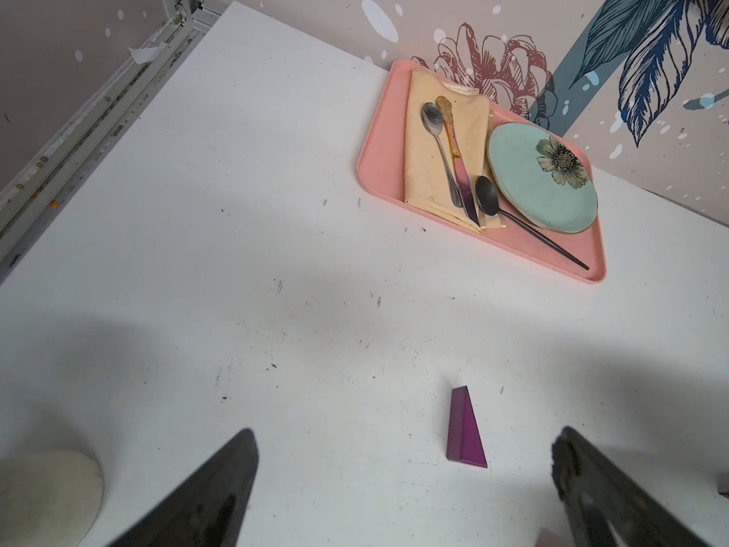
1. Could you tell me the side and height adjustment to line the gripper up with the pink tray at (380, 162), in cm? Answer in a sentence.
Go 3.1 centimetres to the left and 2.2 centimetres up.
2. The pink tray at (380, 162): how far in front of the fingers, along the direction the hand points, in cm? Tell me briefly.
Roughly 34.9 centimetres ahead of the tips.
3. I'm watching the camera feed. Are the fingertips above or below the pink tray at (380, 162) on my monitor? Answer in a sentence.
In the photo, the fingertips are below the pink tray at (380, 162).
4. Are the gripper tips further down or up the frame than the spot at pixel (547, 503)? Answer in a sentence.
In the frame, the gripper tips appear further up.
